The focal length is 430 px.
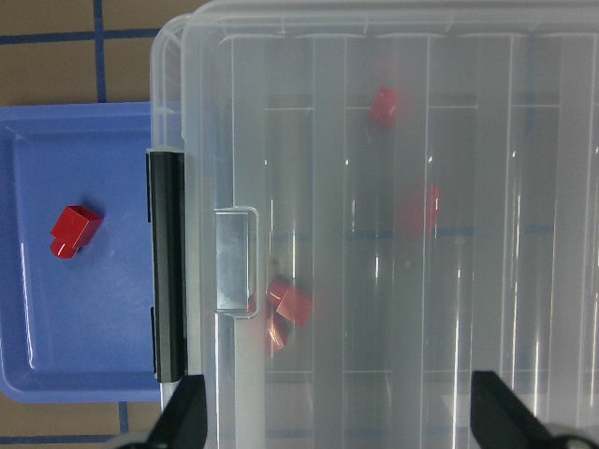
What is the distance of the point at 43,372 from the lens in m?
0.508

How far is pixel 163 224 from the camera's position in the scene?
0.990 ft

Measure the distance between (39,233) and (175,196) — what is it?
28.9 cm

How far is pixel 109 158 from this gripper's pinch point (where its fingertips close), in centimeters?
42.5

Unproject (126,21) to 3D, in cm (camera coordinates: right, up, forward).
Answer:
(-19.6, 23.0, 48.4)

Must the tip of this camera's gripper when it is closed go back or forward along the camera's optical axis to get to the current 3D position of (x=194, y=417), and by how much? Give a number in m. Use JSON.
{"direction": "back", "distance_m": 0.030}

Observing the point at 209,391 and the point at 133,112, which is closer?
the point at 209,391

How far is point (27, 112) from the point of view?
465 millimetres

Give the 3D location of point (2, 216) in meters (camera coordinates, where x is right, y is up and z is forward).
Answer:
(-0.332, 0.011, 0.480)

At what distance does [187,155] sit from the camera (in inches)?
12.02

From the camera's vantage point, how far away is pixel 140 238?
0.497m

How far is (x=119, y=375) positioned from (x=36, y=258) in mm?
166

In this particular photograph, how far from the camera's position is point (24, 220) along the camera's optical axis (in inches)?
19.58

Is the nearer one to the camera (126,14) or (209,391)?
(209,391)

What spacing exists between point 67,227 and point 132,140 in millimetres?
118

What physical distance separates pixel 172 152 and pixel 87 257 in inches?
10.44

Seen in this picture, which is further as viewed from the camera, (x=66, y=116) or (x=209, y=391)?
(x=66, y=116)

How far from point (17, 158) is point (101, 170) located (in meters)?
0.097

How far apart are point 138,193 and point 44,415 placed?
289 millimetres

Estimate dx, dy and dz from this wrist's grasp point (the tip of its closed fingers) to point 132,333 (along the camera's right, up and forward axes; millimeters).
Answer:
(-209, -67, 344)

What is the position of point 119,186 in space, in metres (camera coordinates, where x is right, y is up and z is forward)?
(-0.207, 0.045, 0.493)

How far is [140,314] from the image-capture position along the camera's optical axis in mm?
503

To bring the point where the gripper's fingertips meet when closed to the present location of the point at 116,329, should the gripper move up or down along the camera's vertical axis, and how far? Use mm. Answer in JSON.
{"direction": "down", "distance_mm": 63}

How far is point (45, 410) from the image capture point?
0.512 metres

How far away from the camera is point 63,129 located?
0.487 metres
